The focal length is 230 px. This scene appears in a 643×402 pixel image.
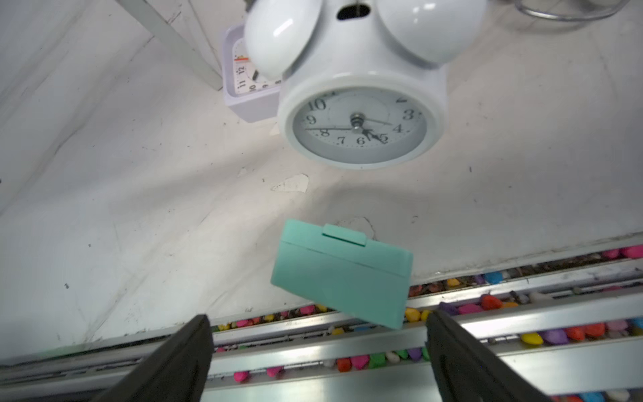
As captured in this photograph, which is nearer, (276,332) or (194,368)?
(194,368)

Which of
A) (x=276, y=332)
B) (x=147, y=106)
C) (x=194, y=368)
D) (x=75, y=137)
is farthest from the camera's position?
(x=75, y=137)

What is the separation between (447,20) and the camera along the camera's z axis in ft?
0.23

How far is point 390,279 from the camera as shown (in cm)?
10.3

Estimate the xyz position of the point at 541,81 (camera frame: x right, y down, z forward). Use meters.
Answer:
(0.143, -0.068, 0.143)

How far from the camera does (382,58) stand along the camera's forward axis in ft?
0.27

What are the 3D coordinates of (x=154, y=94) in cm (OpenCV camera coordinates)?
(-17.7, -10.3, 24.5)

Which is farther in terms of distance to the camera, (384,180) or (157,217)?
(157,217)

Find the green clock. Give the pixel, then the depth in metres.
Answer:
(342, 275), 0.109 metres

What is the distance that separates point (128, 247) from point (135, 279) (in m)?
0.03

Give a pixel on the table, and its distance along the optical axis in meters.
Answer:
[139,175], 0.242 meters

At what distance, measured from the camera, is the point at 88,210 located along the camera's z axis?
0.26 metres

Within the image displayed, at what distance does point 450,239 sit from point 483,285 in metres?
0.04

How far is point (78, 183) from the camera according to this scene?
0.27 metres

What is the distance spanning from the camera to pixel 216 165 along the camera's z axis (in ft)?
0.70

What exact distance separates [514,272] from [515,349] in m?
0.04

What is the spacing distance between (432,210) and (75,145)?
40.7cm

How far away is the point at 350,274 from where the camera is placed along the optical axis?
10.8 cm

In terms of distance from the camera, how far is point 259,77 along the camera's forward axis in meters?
0.20
